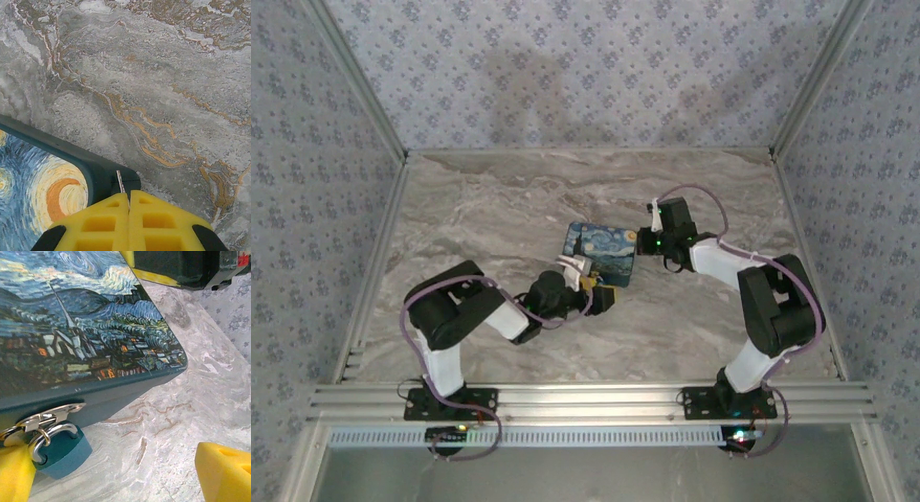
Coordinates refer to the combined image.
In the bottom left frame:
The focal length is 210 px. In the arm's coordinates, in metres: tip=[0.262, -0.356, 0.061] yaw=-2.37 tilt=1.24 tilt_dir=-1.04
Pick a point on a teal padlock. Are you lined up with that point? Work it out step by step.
Teal padlock: pixel (65, 452)
Where the gripper would land if it went straight down: (73, 476)
Offset right in the image ≈ -0.021 m
Offset up in the image ≈ -0.002 m
Image right, in the arm's axes = (cos(yaw), sin(yaw)) = (cos(-2.37), sin(-2.37)) = (-0.717, -0.697)
Image up, in the arm's axes = (-sin(yaw), cos(yaw)) = (0.697, -0.717)
Move = offset right · image right + offset up · image up = -0.021 · (-0.717, -0.697) + (-0.002) · (0.697, -0.717) = (0.014, 0.016) m
Goal = tip + move = (0.262, -0.356) + (0.014, 0.016) = (0.276, -0.340) m
Length of the move = √(0.014² + 0.016²) = 0.021 m
Lined up (within 0.02 m)? 0.021 ≥ 0.02, so no
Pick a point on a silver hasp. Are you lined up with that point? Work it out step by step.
Silver hasp: pixel (43, 419)
Where the gripper would land if it went straight down: (73, 476)
Offset right in the image ≈ -0.039 m
Offset up in the image ≈ -0.001 m
Image right, in the arm's axes = (cos(yaw), sin(yaw)) = (cos(-2.37), sin(-2.37)) = (-0.717, -0.697)
Image up, in the arm's axes = (-sin(yaw), cos(yaw)) = (0.697, -0.717)
Move = offset right · image right + offset up · image up = -0.039 · (-0.717, -0.697) + (-0.001) · (0.697, -0.717) = (0.027, 0.028) m
Goal = tip + move = (0.262, -0.356) + (0.027, 0.028) = (0.289, -0.328) m
Length of the move = √(0.027² + 0.028²) = 0.039 m
Lined up (within 0.02 m)? 0.039 ≥ 0.02, so no
